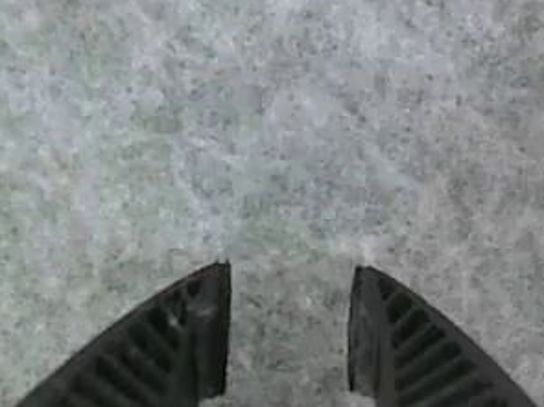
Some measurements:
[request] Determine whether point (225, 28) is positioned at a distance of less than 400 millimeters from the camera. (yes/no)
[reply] Yes.
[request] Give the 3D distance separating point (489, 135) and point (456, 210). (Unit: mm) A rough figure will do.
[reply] 17
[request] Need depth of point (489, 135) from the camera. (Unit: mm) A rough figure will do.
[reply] 162
